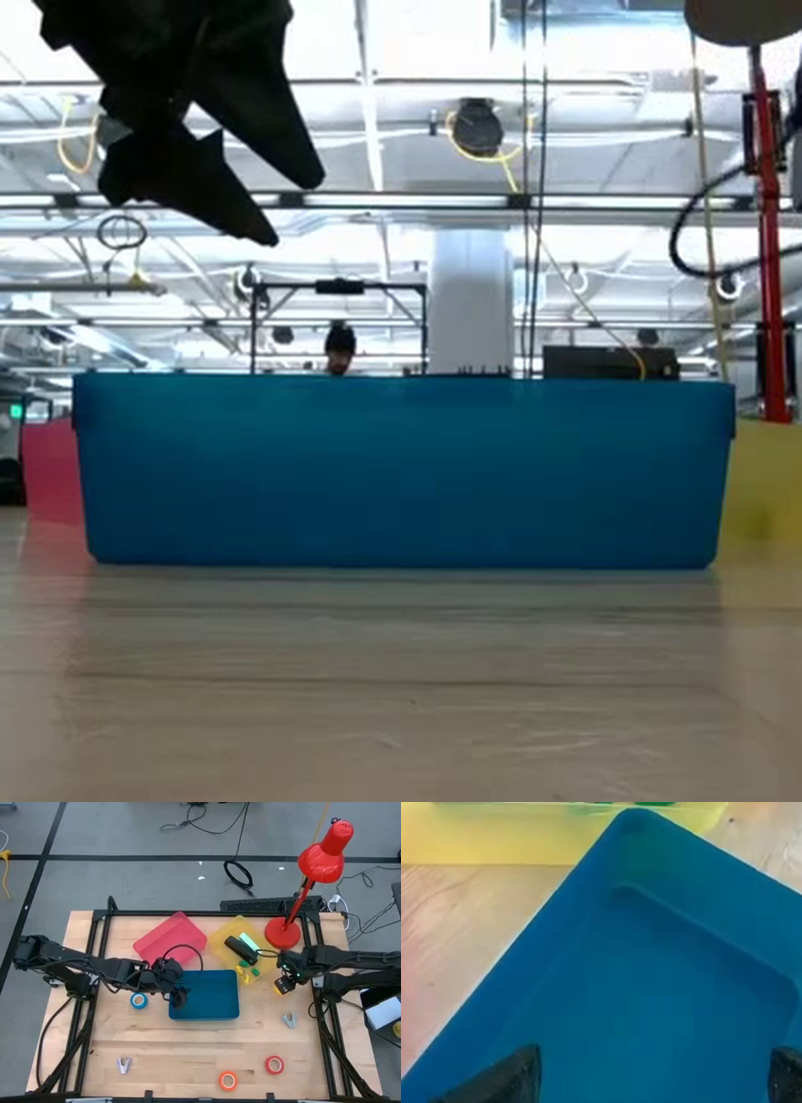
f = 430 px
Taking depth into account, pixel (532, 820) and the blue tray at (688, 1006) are 0.161m apart.
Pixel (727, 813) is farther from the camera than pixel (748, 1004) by 0.094m.
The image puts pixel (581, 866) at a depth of 0.259m.
